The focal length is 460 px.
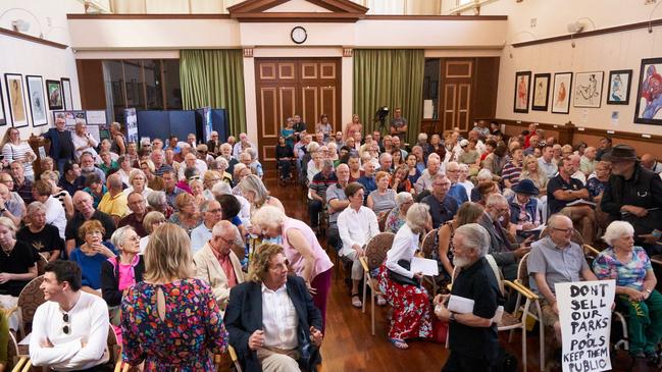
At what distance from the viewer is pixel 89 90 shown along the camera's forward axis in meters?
11.1

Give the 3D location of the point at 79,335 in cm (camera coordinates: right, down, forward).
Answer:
(-134, 80, 246)

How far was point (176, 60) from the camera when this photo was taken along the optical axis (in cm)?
1137

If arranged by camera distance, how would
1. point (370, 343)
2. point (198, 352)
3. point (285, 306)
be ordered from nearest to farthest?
1. point (198, 352)
2. point (285, 306)
3. point (370, 343)

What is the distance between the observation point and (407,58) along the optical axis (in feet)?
38.9

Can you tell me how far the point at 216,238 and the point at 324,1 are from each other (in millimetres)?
9015

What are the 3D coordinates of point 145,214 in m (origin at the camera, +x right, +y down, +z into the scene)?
(-1.67, 0.26, 4.15)

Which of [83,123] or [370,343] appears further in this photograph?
[83,123]

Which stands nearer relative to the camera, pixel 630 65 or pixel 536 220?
pixel 536 220

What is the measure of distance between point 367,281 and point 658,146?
222 inches

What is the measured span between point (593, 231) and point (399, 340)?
3232mm

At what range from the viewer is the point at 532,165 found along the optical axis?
591 centimetres

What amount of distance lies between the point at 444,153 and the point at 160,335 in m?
7.66

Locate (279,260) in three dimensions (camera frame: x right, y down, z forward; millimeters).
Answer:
(-272, 397, 2459)

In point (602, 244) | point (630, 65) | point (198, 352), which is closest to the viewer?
point (198, 352)

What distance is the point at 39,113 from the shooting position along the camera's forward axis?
347 inches

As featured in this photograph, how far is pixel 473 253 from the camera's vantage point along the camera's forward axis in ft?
8.08

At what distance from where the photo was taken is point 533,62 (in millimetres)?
10297

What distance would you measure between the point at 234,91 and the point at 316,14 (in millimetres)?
2773

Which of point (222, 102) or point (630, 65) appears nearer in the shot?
point (630, 65)

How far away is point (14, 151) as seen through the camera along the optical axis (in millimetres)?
7082

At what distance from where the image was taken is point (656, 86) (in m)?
7.07

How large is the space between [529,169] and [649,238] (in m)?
2.14
